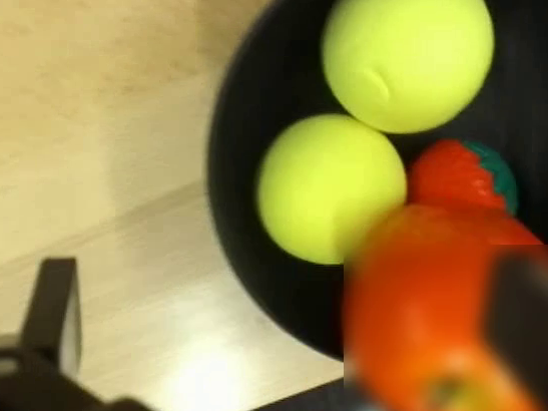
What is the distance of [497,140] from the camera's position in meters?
0.34

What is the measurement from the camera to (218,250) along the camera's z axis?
34.4cm

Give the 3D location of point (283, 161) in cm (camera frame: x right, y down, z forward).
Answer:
(0.3, -1.7, 29.3)

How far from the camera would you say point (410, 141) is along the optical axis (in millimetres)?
332

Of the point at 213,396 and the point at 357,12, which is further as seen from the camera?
the point at 213,396

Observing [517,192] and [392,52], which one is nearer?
[392,52]

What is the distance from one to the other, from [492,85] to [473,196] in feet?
0.20

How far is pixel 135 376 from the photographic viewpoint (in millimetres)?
363

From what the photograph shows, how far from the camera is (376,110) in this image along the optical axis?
0.29m

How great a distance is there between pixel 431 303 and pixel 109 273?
0.16 metres

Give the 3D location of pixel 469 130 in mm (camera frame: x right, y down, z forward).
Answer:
(83, -32, 334)

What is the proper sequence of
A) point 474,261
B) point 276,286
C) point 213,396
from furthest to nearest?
point 213,396 → point 276,286 → point 474,261

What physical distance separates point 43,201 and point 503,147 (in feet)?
0.68

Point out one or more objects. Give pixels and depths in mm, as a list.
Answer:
- red berry-like pc [453,174]: 299 mm
- orange-red pc [420,322]: 248 mm

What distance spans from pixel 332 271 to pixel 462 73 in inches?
4.02

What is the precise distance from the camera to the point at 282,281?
12.17 inches

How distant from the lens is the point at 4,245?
0.34 m

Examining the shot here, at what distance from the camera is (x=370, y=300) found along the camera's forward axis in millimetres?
266
